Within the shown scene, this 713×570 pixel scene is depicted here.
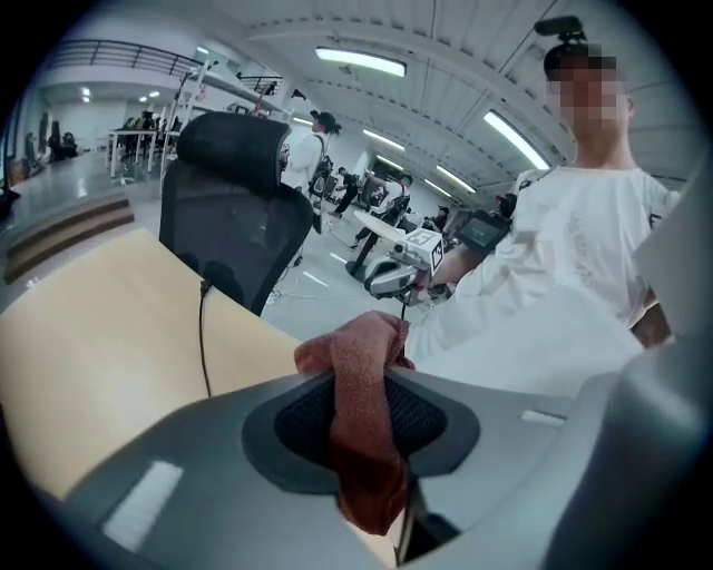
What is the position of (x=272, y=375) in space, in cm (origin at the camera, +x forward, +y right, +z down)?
(29.4, -16.7, 18.3)

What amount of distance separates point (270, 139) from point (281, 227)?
0.701 ft

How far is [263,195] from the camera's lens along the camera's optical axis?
1.206 ft

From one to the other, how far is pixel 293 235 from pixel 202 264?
1.012 feet

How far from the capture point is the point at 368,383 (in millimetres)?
84

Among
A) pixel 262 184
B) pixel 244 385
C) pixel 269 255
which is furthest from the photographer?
pixel 269 255

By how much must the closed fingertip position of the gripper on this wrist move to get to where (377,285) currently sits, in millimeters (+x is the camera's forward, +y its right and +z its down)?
(174, 29, -53)

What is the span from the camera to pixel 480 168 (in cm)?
281.1

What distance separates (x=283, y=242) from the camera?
409 mm

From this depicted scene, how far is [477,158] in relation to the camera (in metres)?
2.52

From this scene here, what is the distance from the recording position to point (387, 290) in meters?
0.29

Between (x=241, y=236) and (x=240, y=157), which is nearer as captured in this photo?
(x=240, y=157)

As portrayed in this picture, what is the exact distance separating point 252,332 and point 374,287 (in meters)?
0.29

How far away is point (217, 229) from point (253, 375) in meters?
0.39

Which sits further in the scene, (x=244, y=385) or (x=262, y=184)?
(x=262, y=184)

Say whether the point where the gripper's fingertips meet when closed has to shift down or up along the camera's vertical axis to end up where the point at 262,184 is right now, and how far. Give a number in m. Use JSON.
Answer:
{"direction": "up", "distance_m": 0.297}

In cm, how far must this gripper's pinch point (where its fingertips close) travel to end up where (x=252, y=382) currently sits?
28.9

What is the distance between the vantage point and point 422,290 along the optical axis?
32.9 cm

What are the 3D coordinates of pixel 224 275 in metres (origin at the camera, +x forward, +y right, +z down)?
(0.417, -0.382, -0.028)

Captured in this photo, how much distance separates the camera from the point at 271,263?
1.387 feet

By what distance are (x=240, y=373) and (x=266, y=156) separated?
456 millimetres

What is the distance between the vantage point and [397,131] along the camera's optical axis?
3.46 meters

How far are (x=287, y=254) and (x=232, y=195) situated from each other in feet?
0.75

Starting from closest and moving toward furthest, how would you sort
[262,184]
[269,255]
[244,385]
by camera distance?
[244,385] → [262,184] → [269,255]

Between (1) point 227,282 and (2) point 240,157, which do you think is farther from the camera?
(1) point 227,282

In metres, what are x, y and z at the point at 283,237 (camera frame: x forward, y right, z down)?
(0.406, -0.186, -0.123)
